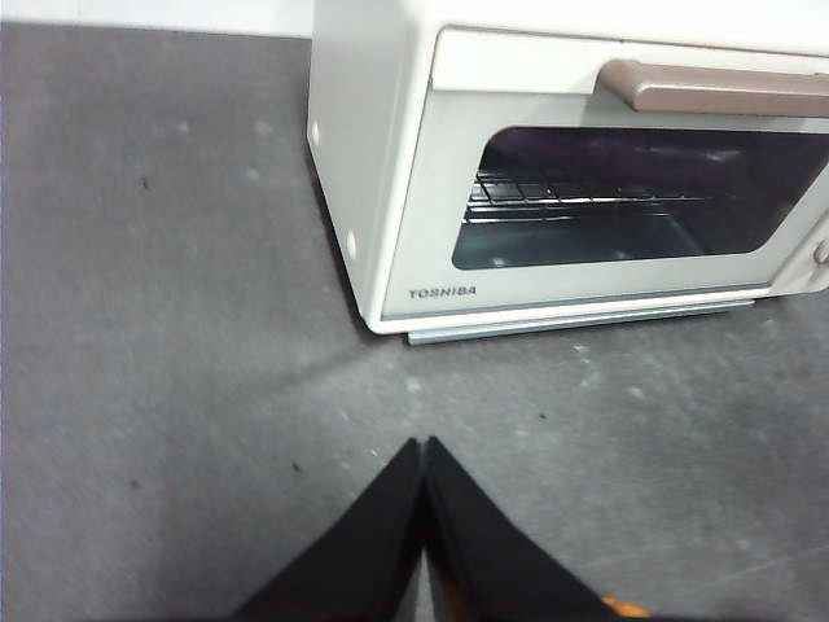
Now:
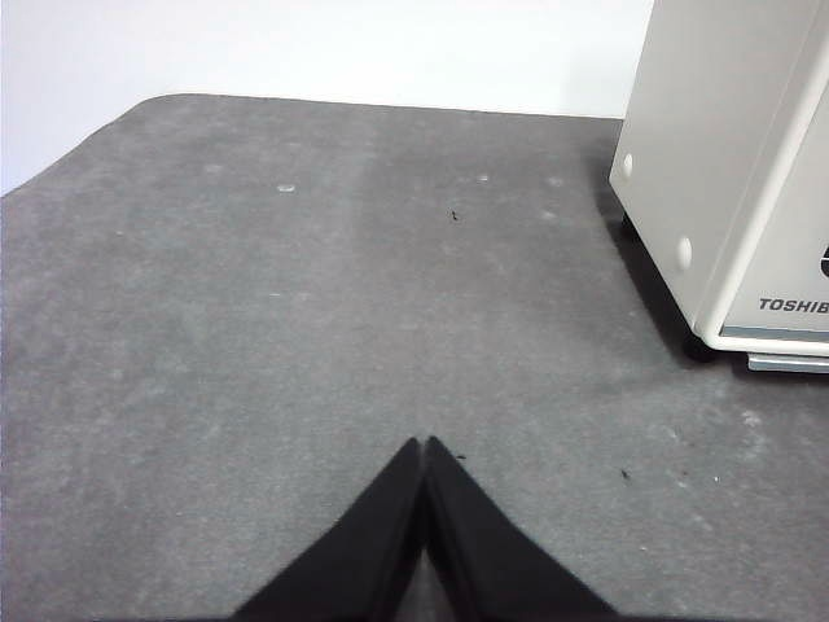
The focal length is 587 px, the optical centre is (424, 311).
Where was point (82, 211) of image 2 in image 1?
out of view
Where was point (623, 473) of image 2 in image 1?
[294, 466]
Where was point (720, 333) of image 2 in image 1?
[381, 320]
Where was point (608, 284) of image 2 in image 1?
[305, 257]
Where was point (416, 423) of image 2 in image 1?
[88, 455]
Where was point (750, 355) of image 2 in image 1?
[410, 334]
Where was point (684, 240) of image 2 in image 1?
[351, 235]
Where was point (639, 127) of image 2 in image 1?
[318, 96]
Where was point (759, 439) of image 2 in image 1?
[415, 405]
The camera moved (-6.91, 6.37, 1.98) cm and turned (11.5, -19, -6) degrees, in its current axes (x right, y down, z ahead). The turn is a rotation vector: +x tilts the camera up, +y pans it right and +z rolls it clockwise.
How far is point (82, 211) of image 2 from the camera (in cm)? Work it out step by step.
In image 1: out of view, so can't triangulate
Estimated depth ≈ 44.5 cm
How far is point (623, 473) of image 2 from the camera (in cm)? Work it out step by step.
In image 1: (294, 466)
Lens distortion: small
With the camera's turn undone = (294, 466) rotated by (-11.5, 19, 6) degrees = (466, 591)
Parallax in x = 466 - 623 = -157 px
Pixels from centre = 466 - 424 = 42 px
Depth = (focal length · move right - pixels from centre · move ahead) / parallax = (587 · (-6.91) - 42 · 1.98) / (-157) = (-4056.17 - 83.16) / (-157) = -4139.33 / (-157) = 26.4 cm
